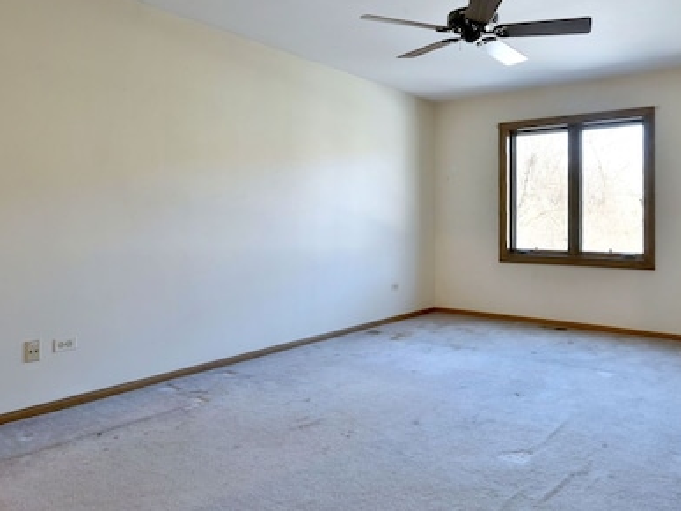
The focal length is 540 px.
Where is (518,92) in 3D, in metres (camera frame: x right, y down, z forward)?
(2.05, -1.87, 5.88)

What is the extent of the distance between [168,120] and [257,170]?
85 centimetres

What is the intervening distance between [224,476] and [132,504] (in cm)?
39

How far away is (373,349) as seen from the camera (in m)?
4.90

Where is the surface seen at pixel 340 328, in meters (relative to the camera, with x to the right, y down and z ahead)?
(0.03, 0.73, 5.54)

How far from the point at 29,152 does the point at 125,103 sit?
710mm

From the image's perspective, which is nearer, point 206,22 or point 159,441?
point 159,441

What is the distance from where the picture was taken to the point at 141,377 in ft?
13.2

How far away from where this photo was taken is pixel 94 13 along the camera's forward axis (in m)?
3.65

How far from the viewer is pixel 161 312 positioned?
4.11 metres

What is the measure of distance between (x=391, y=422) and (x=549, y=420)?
93 cm

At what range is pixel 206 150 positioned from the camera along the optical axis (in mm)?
4328

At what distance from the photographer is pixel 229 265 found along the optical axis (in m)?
4.51

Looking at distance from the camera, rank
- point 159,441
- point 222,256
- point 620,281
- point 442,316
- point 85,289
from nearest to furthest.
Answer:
point 159,441 < point 85,289 < point 222,256 < point 620,281 < point 442,316

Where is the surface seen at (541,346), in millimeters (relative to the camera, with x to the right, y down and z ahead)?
(1865, 834, 4838)

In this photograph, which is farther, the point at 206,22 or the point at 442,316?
the point at 442,316

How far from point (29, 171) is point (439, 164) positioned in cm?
453

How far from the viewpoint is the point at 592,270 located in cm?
546

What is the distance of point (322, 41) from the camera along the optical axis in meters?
4.46

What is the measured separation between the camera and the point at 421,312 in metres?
6.57

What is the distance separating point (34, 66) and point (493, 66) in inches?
144

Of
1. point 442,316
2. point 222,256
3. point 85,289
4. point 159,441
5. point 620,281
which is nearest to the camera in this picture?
point 159,441
